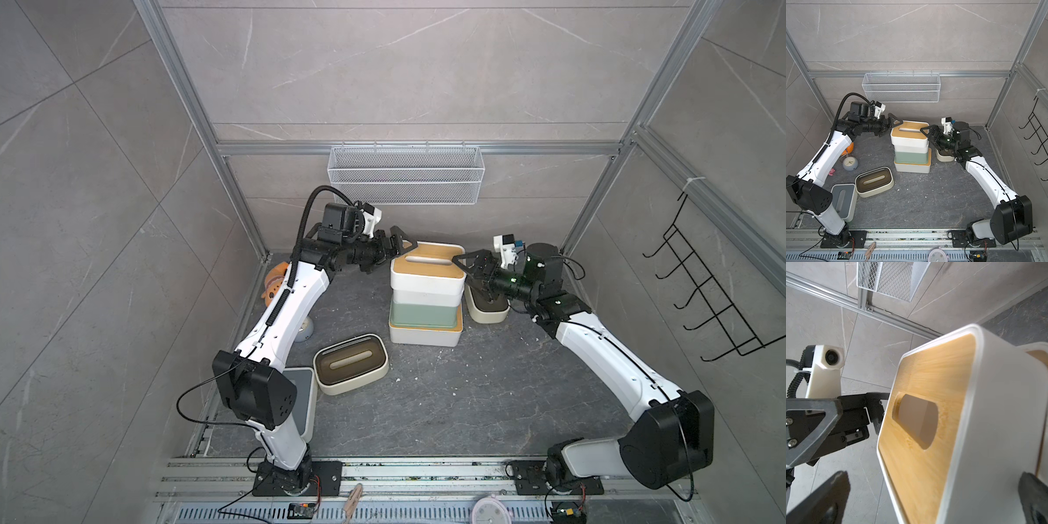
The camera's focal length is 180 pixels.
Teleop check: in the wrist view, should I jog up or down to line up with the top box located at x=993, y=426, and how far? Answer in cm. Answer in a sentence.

That's 2.9 cm up, gripper frame.

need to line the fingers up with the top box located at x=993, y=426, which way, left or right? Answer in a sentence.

That's right.

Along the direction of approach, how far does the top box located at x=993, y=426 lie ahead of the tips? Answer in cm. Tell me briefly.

About 0.7 cm.

